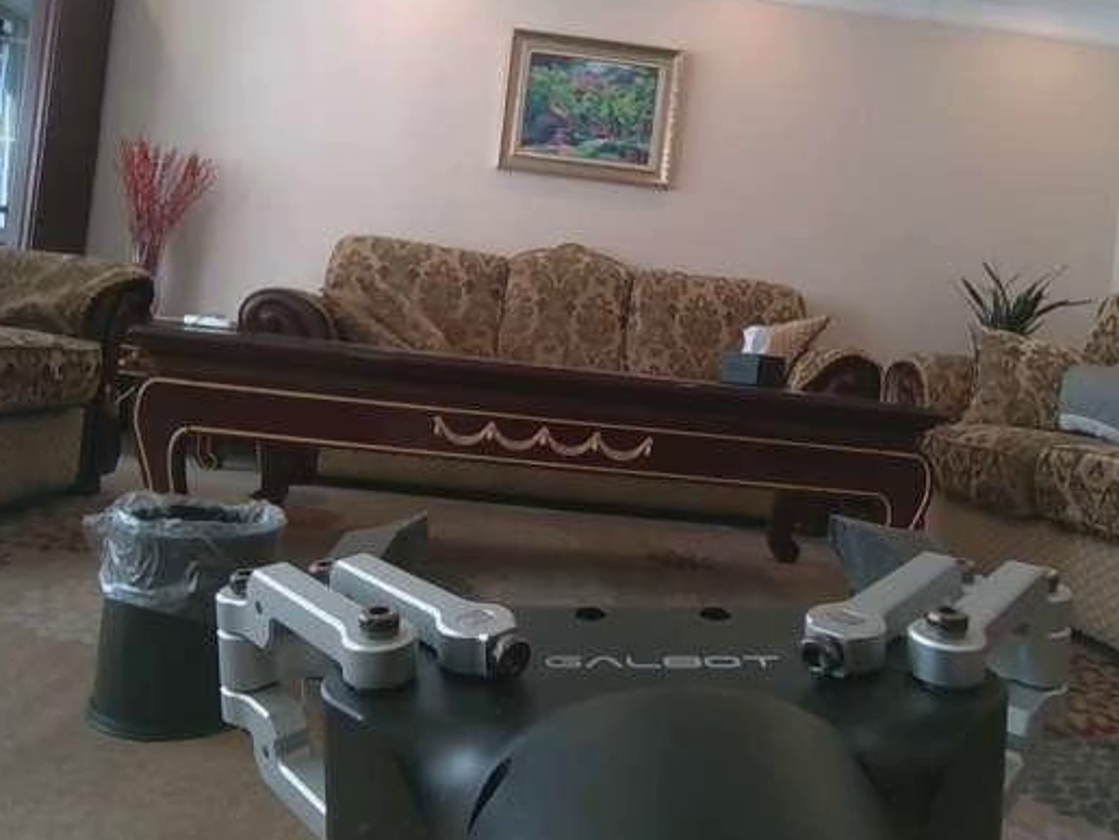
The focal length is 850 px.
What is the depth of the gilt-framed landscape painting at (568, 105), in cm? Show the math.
Actual size: about 78.7 cm
Edge pixels: (508, 98), (675, 119)
Size in pixels = sqrt((675 - 508)^2 + (119 - 98)^2) = 168 px
Distance from the camera = focal length * actual size / size in pixels = 850 * 78.7 / 168 = 398.2 cm
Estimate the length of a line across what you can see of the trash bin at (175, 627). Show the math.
Actual size: about 34.1 cm
Edge pixels: (165, 738), (187, 498)
Size in pixels = sqrt((187 - 165)^2 + (738 - 498)^2) = 241 px
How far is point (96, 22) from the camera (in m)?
3.694
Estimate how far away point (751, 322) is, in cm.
354.9
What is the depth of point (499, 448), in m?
1.773
